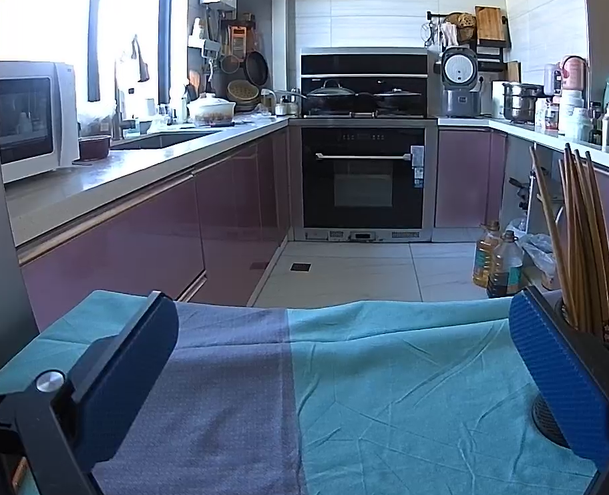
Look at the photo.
> For this image, determine the depth of the surface at (406,404). Report lengths in cm. A rough figure will do. Tell me briefly.
Around 30 centimeters.
> For this image, determine the depth of the surface at (446,234). Report lengths in cm. A rough figure will do. Tell me briefly.
Around 253 centimeters.
> For this image, determine the depth of the surface at (549,23). Report lengths in cm. A rough figure will do. Tell me briefly.
Around 177 centimeters.
> For this image, determine the depth of the surface at (280,200). Report lengths in cm. A rough figure will do. Tell me briefly.
Around 236 centimeters.
